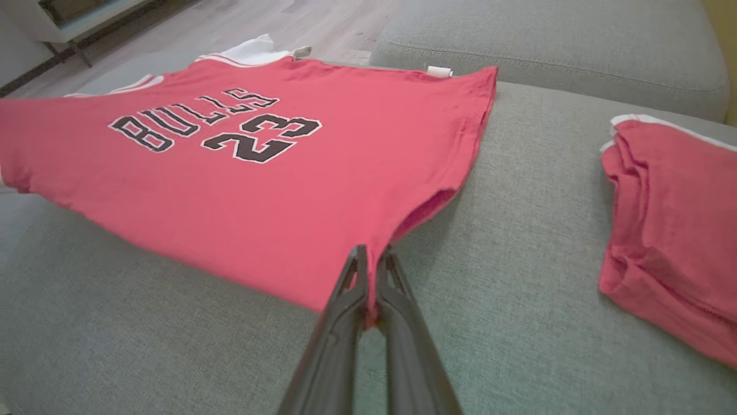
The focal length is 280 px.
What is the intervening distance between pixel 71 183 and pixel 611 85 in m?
0.613

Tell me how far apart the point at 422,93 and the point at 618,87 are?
0.302m

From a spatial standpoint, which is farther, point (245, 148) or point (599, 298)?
point (245, 148)

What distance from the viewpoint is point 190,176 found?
0.215 meters

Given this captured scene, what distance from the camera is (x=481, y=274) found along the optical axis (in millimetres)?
183

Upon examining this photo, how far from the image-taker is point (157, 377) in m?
0.177

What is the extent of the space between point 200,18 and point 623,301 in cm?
225.8

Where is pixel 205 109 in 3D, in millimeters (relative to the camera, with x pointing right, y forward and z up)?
(-171, 293, 126)

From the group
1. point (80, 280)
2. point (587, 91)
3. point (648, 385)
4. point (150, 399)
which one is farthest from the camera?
point (587, 91)

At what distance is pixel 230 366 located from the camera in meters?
0.174

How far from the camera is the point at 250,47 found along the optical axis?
41.1 centimetres

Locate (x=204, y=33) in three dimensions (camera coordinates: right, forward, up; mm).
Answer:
(-878, 1472, 1049)

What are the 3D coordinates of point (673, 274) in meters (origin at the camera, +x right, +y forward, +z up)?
(0.163, 0.144, -0.024)

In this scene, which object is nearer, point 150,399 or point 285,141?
point 150,399

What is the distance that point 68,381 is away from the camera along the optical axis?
185 mm

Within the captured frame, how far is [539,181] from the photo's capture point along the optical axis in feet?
0.719

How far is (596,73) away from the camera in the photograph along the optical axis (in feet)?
1.249

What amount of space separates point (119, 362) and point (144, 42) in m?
2.050

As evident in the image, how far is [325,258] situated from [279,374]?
76 mm

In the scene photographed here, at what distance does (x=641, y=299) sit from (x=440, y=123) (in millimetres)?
192

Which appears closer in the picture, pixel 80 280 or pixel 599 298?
pixel 599 298

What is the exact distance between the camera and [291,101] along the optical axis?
30.3 centimetres

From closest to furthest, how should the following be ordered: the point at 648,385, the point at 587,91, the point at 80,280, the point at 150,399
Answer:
the point at 648,385
the point at 150,399
the point at 80,280
the point at 587,91
